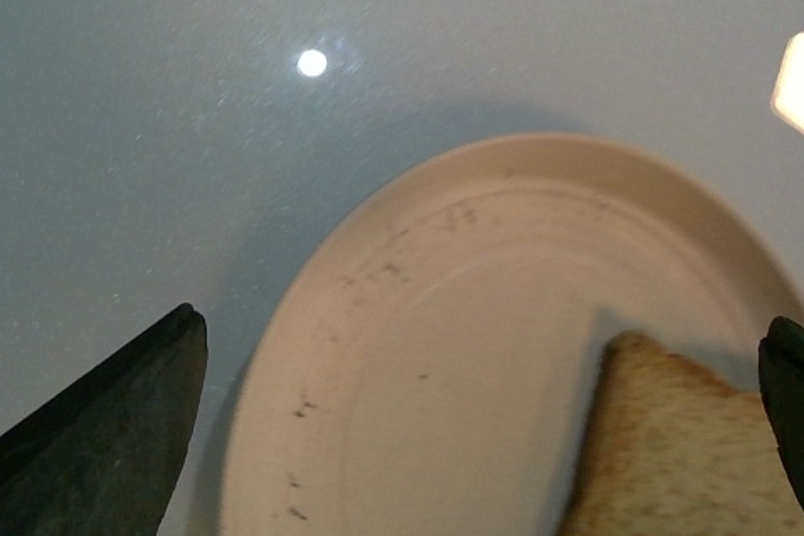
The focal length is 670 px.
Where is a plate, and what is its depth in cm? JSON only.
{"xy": [419, 353], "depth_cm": 22.3}
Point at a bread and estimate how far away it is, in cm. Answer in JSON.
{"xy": [688, 488], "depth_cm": 21.5}
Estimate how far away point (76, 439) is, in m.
0.07
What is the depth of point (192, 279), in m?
0.21
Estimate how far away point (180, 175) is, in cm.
22.1
